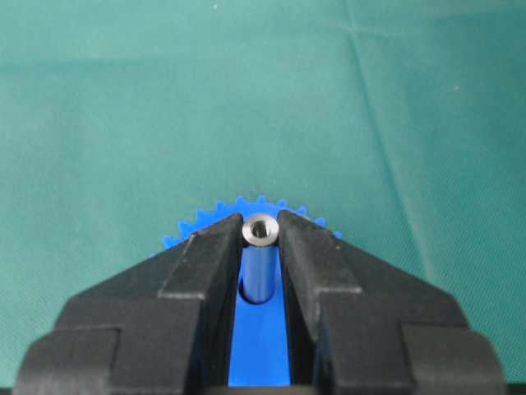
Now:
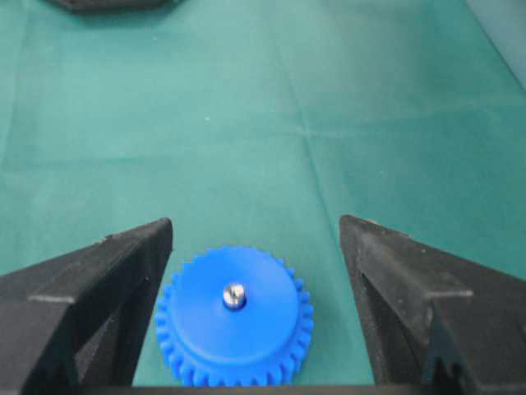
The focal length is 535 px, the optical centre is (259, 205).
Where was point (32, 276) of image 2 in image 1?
on the gripper
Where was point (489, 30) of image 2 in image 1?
out of view
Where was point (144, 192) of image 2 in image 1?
[128, 111]
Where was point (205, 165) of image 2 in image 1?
[213, 73]
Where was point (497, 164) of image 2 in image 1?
out of view
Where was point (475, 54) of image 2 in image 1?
out of view
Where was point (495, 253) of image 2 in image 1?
out of view
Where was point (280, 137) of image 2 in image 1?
[316, 34]
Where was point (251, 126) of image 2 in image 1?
[275, 17]
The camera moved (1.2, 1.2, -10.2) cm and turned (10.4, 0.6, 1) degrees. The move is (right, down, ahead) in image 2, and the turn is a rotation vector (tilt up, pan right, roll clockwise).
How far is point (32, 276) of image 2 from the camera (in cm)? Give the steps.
Match in image 1: it moves with the camera, so can't triangulate
Depth by eye ≈ 9.5 cm
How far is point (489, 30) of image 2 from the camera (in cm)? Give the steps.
Match in image 1: out of view, so can't triangulate
Depth by eye ≈ 49.0 cm
